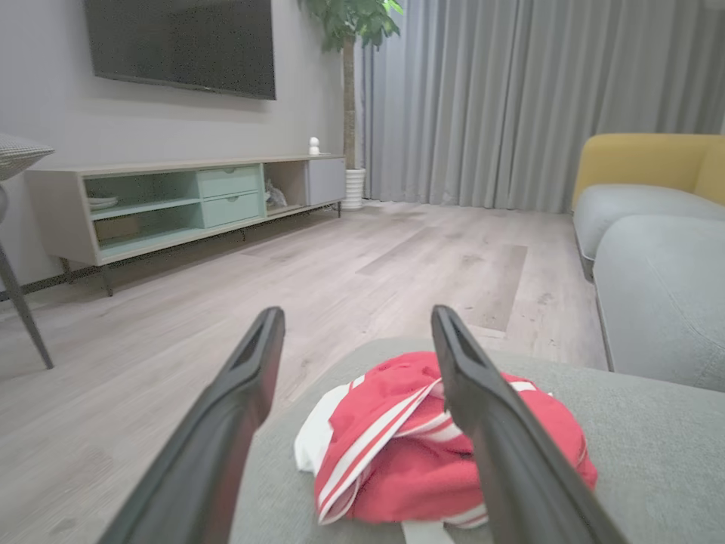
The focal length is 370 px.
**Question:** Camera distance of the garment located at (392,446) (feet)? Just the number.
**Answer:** 0.8

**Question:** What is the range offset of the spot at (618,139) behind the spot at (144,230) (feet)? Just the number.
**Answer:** 2.1

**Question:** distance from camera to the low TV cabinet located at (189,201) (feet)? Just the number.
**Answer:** 5.9

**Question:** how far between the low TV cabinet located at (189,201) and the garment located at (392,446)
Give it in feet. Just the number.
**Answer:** 6.0

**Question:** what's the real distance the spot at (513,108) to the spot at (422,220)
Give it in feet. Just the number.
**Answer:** 4.4

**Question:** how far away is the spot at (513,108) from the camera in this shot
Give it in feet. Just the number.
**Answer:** 10.8

